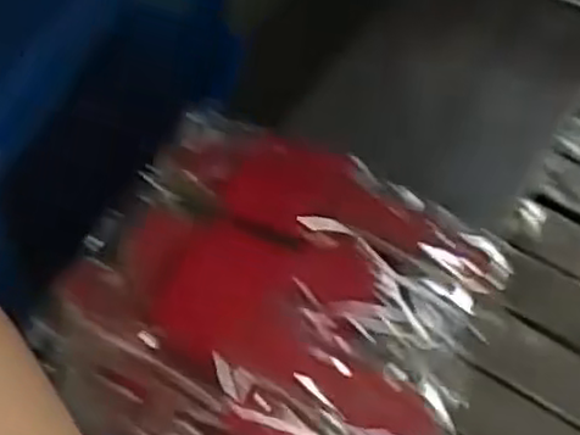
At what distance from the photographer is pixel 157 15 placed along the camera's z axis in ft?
4.09

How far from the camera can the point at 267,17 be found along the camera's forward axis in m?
1.26

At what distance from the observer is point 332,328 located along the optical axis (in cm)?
55.9

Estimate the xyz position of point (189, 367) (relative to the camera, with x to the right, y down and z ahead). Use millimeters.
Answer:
(-65, 96, 540)

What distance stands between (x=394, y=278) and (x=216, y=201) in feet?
0.44

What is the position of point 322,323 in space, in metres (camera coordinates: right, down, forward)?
(0.021, 0.070, 0.559)

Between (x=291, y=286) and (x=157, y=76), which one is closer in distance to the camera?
(x=291, y=286)

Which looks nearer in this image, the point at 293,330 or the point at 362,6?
the point at 293,330

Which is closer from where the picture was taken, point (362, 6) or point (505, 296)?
point (505, 296)

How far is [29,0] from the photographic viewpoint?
3.891 ft

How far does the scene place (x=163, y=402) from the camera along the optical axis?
544 millimetres

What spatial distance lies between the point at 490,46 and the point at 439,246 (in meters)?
0.59

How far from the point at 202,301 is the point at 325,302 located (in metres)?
0.08

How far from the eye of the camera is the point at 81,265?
56.3 centimetres

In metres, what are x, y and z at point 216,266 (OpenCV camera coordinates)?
(-0.049, 0.032, 0.560)

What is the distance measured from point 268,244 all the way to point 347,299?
0.211 ft

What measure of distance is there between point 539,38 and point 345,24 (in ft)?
0.95

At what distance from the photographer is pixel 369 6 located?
3.859ft

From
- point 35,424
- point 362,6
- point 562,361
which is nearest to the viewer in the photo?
point 35,424

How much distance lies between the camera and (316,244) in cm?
59.2

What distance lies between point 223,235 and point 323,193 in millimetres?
82

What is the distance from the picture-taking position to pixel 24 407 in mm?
353

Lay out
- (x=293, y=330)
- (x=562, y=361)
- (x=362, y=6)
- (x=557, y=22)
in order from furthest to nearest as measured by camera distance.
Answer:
(x=362, y=6)
(x=557, y=22)
(x=562, y=361)
(x=293, y=330)
